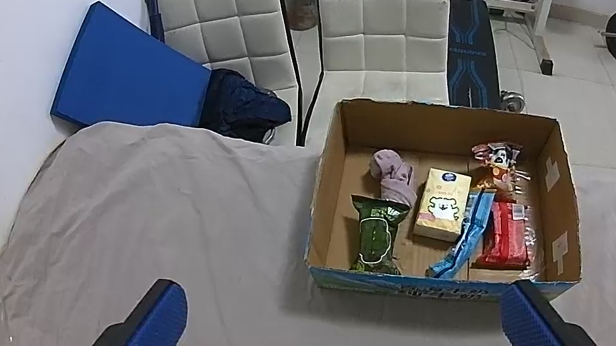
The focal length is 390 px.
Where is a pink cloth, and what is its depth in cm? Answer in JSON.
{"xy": [392, 173], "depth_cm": 55.4}
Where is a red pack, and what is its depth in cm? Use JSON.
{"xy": [506, 242], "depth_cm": 49.3}
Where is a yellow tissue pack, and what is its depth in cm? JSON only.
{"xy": [443, 202], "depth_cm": 52.7}
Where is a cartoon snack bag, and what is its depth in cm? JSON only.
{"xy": [496, 163], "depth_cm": 53.8}
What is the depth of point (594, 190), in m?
0.563
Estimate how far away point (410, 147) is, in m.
0.620
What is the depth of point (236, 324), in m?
0.489
